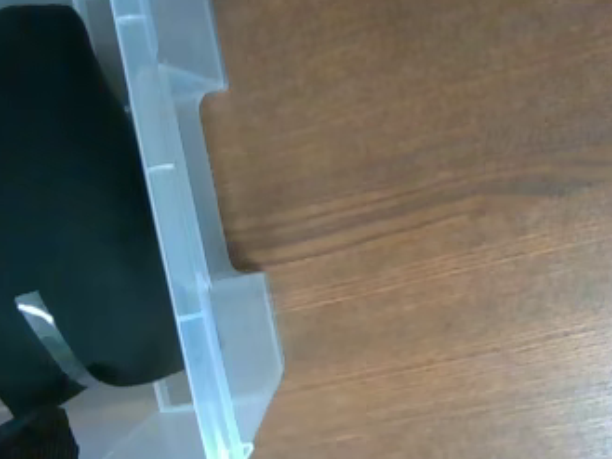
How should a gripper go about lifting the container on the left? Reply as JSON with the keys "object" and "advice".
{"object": "container on the left", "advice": "Grip the rim firmly without squeezing too hard, support the opposite side too if possible, and keep it level so the contents don't shift."}
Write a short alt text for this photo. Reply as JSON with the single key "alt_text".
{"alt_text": "Close view of part of a translucent plastic bin with a dark item inside, resting on a wood-grain surface."}
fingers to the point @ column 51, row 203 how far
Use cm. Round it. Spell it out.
twenty-two centimetres
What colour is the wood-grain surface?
Medium brown
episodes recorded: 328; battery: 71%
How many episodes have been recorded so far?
328 episodes have been recorded so far.
